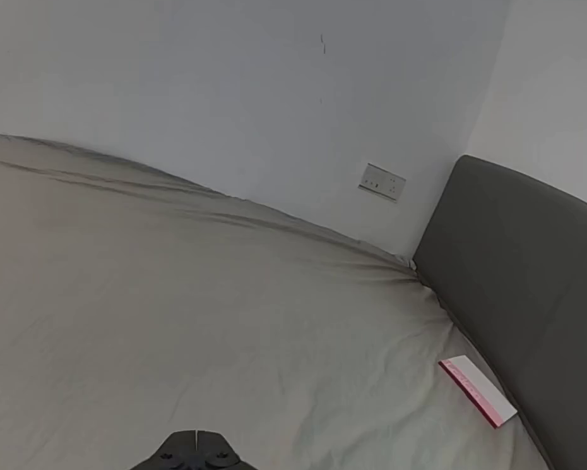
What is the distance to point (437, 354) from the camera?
2.688 feet

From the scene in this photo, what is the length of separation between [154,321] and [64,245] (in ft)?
0.888

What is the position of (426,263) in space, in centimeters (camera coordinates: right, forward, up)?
(52.2, 135.7, -9.5)

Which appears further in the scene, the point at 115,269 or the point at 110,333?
the point at 115,269

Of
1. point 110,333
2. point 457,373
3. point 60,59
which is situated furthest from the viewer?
point 60,59

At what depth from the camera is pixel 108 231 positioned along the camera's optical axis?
0.717 m

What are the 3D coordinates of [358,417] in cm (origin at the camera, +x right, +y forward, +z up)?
(11.2, 50.3, -27.2)

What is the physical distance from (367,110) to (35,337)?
127.1cm

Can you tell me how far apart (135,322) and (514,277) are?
963 mm

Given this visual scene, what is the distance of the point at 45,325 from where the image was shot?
39.8 cm

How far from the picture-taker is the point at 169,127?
123.1 cm

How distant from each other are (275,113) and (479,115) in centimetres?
84.4

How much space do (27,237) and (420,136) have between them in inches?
53.17

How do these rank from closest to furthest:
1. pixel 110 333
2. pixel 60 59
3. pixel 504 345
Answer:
pixel 110 333
pixel 504 345
pixel 60 59

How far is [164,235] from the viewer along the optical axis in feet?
2.649

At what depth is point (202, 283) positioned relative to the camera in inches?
26.68

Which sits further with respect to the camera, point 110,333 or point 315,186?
point 315,186

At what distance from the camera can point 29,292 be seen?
43.8cm

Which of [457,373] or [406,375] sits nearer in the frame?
[406,375]

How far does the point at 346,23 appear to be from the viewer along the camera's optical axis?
3.888ft

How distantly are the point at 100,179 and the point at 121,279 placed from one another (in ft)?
1.854

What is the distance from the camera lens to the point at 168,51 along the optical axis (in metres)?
1.137

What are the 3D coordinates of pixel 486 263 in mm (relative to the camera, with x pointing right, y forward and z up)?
(609, 1040, -69)
